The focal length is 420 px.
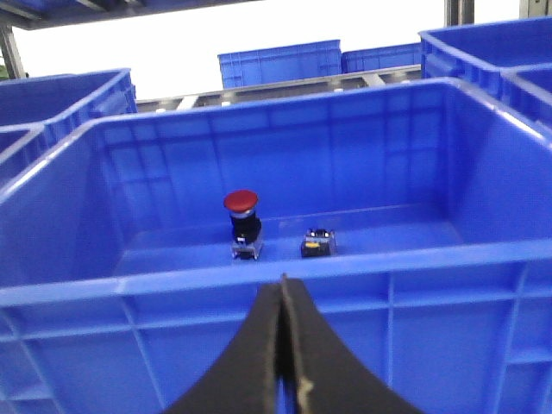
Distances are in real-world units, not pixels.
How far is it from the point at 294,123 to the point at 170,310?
1.006 feet

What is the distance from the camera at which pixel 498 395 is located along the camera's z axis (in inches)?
9.75

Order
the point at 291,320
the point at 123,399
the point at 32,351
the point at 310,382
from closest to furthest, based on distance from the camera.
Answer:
1. the point at 310,382
2. the point at 291,320
3. the point at 32,351
4. the point at 123,399

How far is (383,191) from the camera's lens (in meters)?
0.523

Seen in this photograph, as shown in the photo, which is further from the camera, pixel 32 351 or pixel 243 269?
pixel 32 351

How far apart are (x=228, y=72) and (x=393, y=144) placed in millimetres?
990

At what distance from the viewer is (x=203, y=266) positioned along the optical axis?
0.474m

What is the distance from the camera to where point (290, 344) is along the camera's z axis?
0.088 m

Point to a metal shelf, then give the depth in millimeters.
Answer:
[345,82], 1061 millimeters

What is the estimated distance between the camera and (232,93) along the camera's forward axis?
42.29 inches

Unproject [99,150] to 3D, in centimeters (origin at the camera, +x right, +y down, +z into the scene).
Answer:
(-20.6, -5.4, 48.6)

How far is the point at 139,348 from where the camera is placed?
0.233 m

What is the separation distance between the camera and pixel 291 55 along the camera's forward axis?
53.40 inches

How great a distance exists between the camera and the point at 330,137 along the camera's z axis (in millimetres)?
490

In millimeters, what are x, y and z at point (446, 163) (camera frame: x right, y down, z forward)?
(190, -39, 484)

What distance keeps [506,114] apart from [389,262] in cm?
22.8

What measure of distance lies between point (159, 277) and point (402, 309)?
0.126 m

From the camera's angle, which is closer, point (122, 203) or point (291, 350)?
point (291, 350)
